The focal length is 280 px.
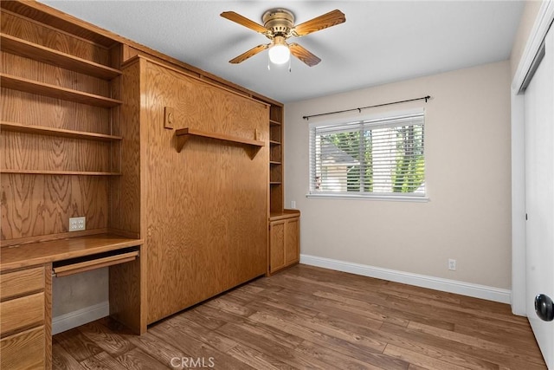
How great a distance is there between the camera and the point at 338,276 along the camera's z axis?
368 centimetres

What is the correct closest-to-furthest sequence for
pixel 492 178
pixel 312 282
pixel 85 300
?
1. pixel 85 300
2. pixel 492 178
3. pixel 312 282

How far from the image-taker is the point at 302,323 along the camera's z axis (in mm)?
2445

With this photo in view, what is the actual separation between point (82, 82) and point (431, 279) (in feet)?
13.5

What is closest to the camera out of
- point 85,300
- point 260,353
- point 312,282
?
point 260,353

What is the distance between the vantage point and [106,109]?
2543mm

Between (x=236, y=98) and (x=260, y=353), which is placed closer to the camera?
(x=260, y=353)

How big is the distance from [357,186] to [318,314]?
1.86 m

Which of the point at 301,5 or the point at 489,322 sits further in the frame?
the point at 489,322

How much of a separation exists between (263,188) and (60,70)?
2.29 metres

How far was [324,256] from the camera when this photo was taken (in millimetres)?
4090

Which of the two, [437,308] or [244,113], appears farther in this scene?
[244,113]

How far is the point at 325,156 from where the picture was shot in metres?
4.14

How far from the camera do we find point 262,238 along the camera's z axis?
140 inches

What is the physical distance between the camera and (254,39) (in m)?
2.49

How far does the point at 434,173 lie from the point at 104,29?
3611mm

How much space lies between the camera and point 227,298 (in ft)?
9.73

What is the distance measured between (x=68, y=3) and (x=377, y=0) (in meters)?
2.21

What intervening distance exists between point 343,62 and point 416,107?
1126 millimetres

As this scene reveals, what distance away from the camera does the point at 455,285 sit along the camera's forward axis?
123 inches

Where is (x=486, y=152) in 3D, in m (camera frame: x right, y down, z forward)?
(2.23, -0.35, 2.95)

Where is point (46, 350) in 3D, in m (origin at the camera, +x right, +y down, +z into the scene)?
(-1.42, 1.02, 1.71)

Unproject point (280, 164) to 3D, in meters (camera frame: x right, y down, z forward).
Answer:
(0.06, -0.33, 4.46)
